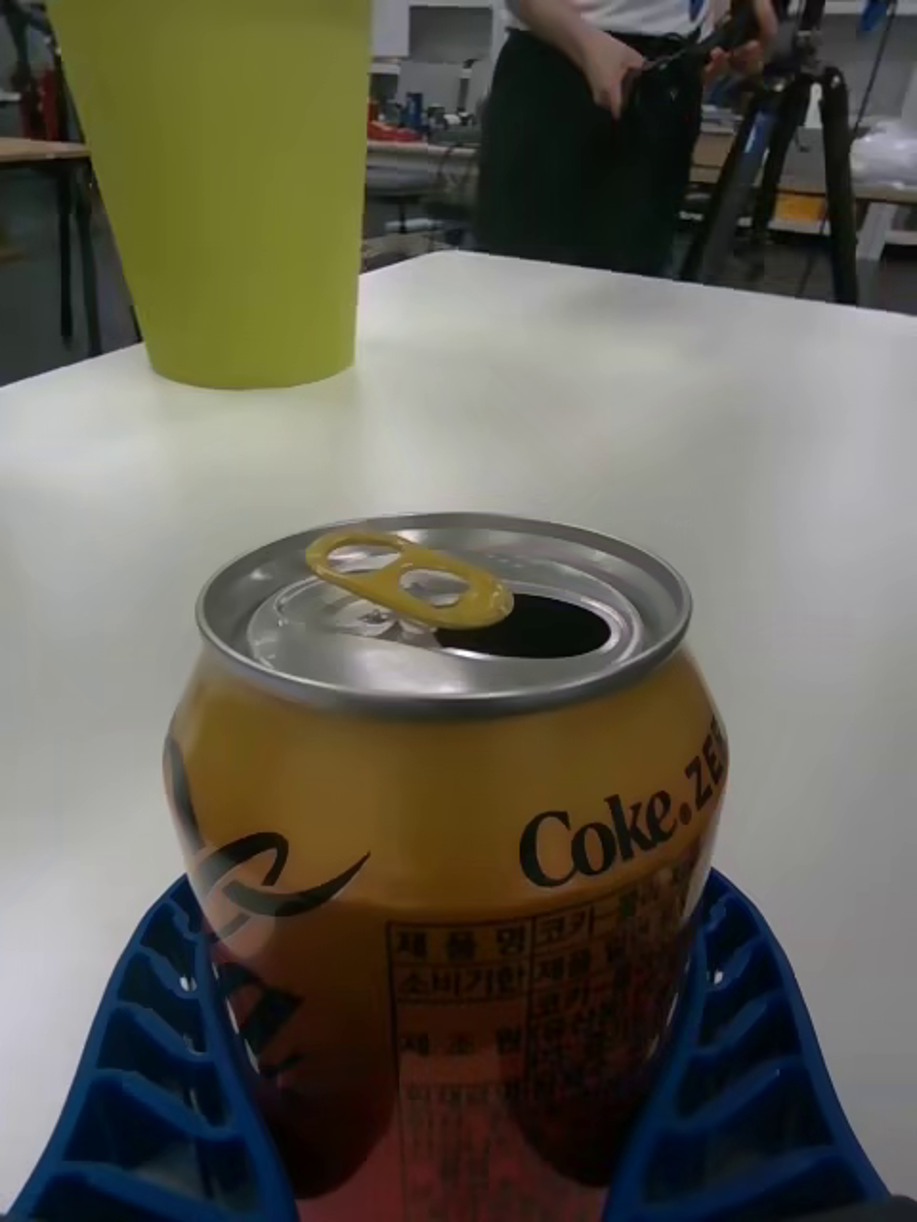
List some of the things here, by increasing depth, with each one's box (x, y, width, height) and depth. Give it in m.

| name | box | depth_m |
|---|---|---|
| yellow-green plastic cup | [50, 0, 321, 390] | 0.436 |
| black tripod | [680, 0, 178, 306] | 1.262 |

